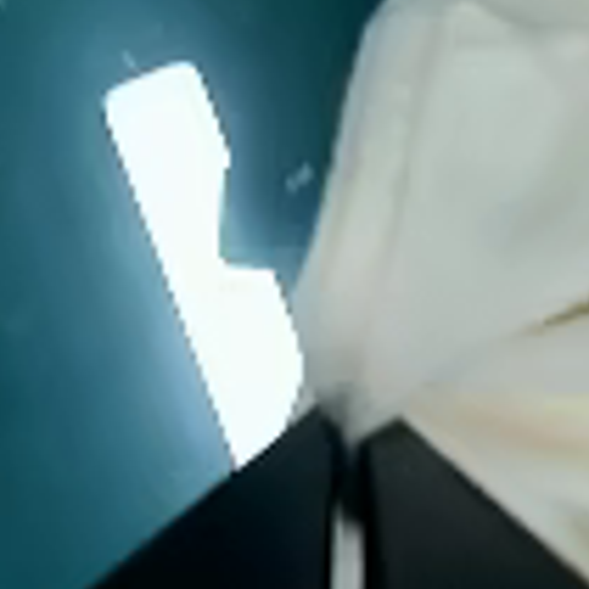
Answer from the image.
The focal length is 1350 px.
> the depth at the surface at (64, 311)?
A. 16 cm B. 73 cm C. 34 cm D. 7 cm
C
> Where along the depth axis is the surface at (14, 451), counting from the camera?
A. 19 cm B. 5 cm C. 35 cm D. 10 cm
C
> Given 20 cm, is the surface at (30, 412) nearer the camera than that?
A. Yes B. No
B
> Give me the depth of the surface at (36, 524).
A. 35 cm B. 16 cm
A
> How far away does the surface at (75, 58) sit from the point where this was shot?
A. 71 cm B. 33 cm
B
